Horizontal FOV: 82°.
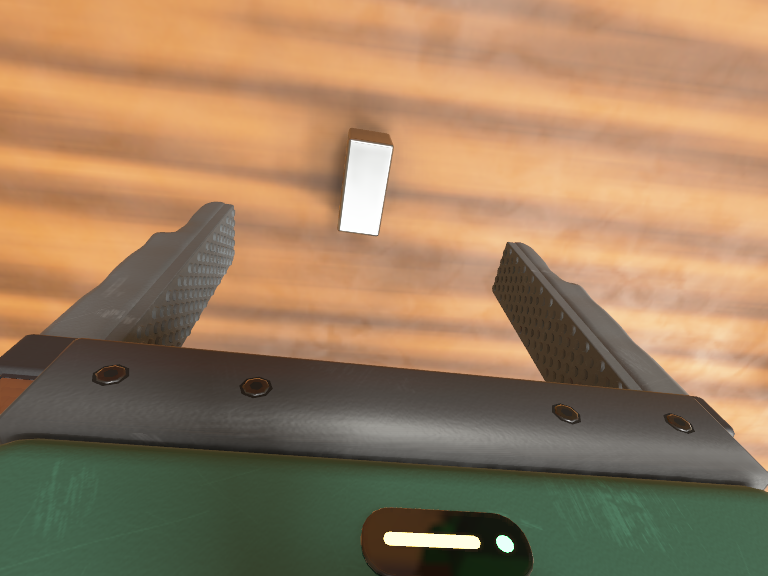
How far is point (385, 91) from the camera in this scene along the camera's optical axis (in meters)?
0.27

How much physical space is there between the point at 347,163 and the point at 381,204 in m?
0.03

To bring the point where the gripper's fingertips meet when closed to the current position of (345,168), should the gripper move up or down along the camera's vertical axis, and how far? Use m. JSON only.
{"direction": "up", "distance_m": 0.052}

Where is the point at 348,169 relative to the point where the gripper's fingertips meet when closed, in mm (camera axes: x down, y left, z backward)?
(-51, 15, -67)

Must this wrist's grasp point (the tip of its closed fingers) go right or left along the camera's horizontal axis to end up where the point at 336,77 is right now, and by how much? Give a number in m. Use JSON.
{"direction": "left", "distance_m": 0.023}

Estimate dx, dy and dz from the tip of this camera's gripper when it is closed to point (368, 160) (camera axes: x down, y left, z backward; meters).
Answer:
(-0.056, 0.003, -0.065)

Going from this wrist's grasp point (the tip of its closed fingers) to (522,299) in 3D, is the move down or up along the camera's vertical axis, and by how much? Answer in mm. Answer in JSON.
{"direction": "down", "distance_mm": 20}

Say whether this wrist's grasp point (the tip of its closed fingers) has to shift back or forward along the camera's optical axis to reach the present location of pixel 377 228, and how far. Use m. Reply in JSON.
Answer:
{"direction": "forward", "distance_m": 0.085}

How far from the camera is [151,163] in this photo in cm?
28.0

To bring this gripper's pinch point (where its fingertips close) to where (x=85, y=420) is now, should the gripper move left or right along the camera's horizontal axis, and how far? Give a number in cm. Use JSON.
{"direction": "left", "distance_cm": 3.3}

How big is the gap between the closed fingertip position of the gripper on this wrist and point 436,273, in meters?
0.15

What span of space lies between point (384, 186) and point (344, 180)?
23 millimetres

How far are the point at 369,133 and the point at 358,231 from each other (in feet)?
0.19

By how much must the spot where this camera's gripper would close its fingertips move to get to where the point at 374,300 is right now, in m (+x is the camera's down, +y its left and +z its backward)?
(0.025, 0.002, -0.147)

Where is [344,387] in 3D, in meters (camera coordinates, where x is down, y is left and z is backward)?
(0.016, 0.006, -0.071)

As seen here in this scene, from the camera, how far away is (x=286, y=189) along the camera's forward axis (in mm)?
292

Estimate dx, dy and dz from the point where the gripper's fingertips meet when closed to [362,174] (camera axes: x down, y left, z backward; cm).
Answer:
(-4.9, 0.7, -6.8)

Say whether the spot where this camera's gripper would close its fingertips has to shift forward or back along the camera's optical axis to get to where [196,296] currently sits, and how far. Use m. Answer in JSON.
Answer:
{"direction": "back", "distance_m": 0.050}

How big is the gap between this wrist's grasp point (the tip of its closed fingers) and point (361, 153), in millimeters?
87

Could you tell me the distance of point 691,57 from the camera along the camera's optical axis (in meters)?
0.27
